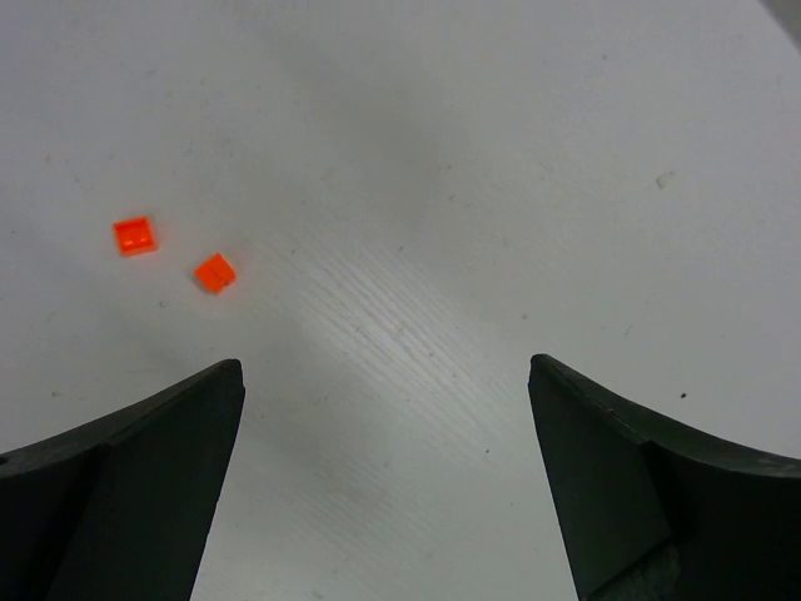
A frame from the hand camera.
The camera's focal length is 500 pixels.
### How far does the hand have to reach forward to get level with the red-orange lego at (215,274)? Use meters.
About 0.087 m.

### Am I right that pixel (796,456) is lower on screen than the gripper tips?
Yes.

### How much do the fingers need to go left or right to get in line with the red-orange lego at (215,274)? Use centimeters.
8.7 cm left.

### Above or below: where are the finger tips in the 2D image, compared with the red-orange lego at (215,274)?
Below.

